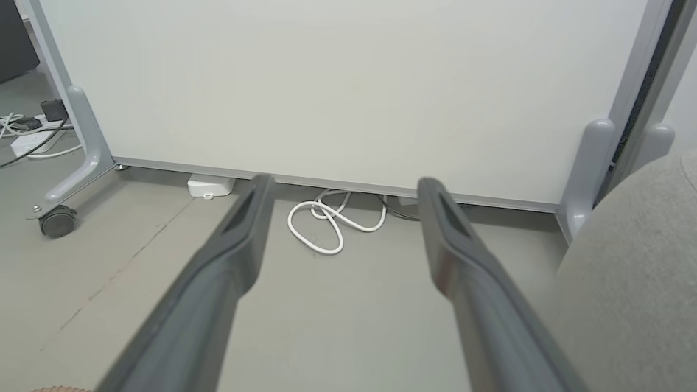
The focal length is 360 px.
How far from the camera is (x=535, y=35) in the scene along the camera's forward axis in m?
0.466

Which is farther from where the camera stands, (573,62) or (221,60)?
(221,60)

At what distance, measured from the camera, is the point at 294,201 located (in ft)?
2.542

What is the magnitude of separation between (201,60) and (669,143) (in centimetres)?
74.4

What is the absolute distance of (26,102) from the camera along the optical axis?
140.8cm

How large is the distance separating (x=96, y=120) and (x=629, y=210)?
0.905m

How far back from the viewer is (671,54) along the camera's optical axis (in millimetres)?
443

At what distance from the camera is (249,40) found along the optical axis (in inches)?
22.14

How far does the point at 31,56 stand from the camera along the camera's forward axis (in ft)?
5.480

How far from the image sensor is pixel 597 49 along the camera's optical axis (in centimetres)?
46.0

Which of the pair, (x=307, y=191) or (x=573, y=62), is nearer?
(x=573, y=62)

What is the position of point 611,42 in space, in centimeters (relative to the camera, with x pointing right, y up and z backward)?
(34.6, 20.2, -45.1)

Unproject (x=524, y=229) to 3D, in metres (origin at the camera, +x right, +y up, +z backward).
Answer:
(0.332, -0.064, -0.687)

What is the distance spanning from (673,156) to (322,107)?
46.4 cm

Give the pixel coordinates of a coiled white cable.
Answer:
(330,222)

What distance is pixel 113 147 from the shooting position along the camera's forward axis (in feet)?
2.558

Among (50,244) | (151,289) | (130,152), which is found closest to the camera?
(151,289)

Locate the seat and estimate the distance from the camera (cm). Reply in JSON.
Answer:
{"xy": [691, 274], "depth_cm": 20.1}

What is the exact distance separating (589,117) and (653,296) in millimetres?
384

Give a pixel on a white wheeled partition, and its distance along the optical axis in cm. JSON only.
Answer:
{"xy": [337, 38], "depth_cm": 52.8}
